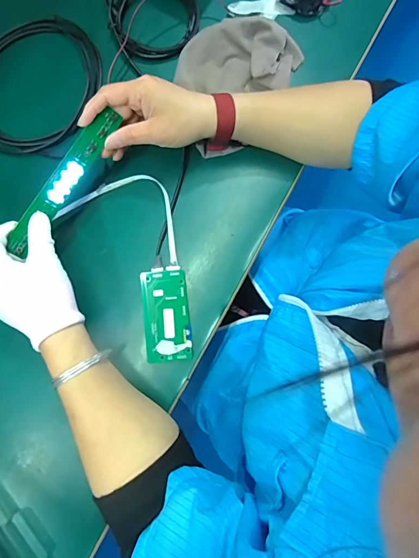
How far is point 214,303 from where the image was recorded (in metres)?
0.43

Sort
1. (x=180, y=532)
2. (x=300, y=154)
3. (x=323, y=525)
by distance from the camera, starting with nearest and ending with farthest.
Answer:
(x=323, y=525)
(x=180, y=532)
(x=300, y=154)

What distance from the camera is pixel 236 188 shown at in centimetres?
44.3

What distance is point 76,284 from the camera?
1.434ft

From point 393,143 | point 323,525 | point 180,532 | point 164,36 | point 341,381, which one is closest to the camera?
point 323,525

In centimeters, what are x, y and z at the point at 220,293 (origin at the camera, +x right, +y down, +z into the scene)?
(1.1, 1.3, 43.6)

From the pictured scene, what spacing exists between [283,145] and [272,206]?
0.07 metres

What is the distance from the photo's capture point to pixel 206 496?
0.32m

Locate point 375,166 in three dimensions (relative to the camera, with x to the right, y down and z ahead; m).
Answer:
(0.162, -0.113, 0.387)

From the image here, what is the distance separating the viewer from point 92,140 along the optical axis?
0.38 metres

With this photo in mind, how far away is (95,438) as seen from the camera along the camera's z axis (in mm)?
347

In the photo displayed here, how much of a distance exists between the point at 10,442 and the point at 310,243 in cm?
43.4

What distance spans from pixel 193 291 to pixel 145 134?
176mm

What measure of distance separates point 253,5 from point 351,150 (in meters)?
0.23

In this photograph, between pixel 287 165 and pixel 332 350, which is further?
pixel 287 165

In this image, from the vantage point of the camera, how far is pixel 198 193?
1.465ft

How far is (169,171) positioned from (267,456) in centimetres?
29.7

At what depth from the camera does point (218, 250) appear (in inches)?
17.28

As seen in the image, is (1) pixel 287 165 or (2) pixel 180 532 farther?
(1) pixel 287 165

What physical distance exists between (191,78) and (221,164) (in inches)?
4.50

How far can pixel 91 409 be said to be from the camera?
349 mm

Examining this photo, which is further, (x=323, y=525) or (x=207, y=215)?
(x=207, y=215)

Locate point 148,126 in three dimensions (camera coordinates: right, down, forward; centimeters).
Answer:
(-6.1, -15.3, 36.8)
